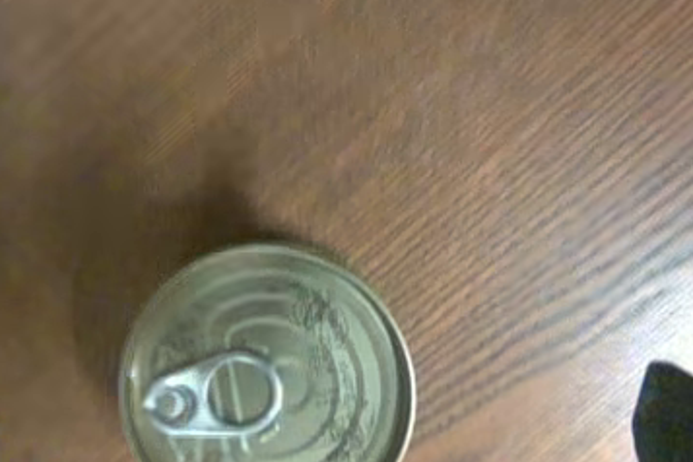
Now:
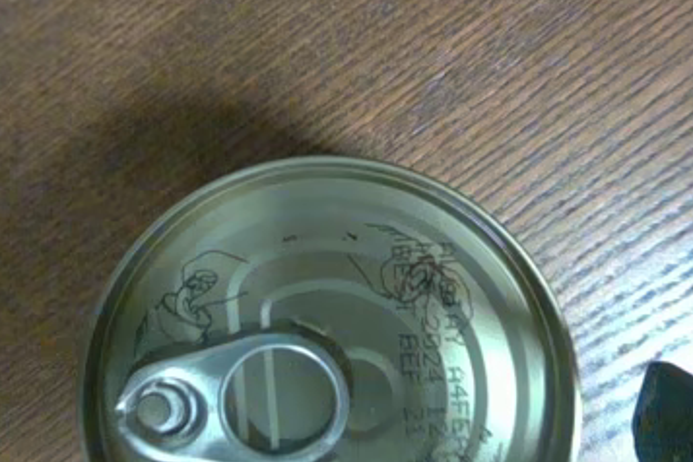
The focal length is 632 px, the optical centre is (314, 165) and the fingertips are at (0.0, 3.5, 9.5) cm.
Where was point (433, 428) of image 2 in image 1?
[333, 401]
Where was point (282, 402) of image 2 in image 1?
[241, 393]
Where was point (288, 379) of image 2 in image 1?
[243, 379]
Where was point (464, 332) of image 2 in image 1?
[345, 342]
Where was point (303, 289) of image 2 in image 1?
[248, 323]
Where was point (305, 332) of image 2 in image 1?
[251, 350]
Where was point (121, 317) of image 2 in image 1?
[143, 348]
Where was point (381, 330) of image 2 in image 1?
[296, 345]
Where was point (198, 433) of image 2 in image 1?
[194, 416]
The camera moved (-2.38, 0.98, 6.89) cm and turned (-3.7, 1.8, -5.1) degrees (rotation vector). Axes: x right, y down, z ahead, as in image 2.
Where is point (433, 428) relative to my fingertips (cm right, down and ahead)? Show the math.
Same point in image 1: (333, 401)
Lens distortion: small
With the camera's turn undone = (333, 401) rotated by (3.7, -1.8, 5.1) degrees = (294, 355)
Shift in x = 294 - 433 = -139 px
Pixels from centre = 294 - 314 = -20 px
Depth = (focal length × move right - pixels from centre × move ahead) / shift = (632 × (-2.38) - (-20) × 6.89) / (-139) = (-1504.16 - (-137.8)) / (-139) = -1366.36 / (-139) = 9.8 cm
Right of the camera = (x - centre x) × depth / focal length = (433 - 314) × 9.8 / 632 = 1.8 cm
Down from the camera = (y - centre y) × depth / focal length = (428 - 165) × 9.8 / 632 = 4.1 cm
Offset = (right, down, depth) - fingertips = (1.8, 4.1, 9.8) - (0.0, 3.5, 9.5) = (1.8, 0.6, 0.3) cm
Is that point where the fingertips would close? yes
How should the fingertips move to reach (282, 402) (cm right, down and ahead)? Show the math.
Same point in image 1: (241, 393)
Lens distortion: small
With the camera's turn undone = (241, 393) rotated by (3.7, -1.8, 5.1) degrees = (205, 341)
Shift in x = 205 - 282 = -77 px
Pixels from centre = 205 - 314 = -109 px
Depth = (focal length × move right - pixels from centre × move ahead) / shift = (632 × (-2.38) - (-109) × 6.89) / (-77) = (-1504.16 - (-751.01)) / (-77) = -753.15 / (-77) = 9.8 cm
Right of the camera = (x - centre x) × depth / focal length = (282 - 314) × 9.8 / 632 = -0.5 cm
Down from the camera = (y - centre y) × depth / focal length = (402 - 165) × 9.8 / 632 = 3.7 cm
Offset = (right, down, depth) - fingertips = (-0.5, 3.7, 9.8) - (0.0, 3.5, 9.5) = (-0.5, 0.2, 0.3) cm
Is that point where the fingertips would close? yes
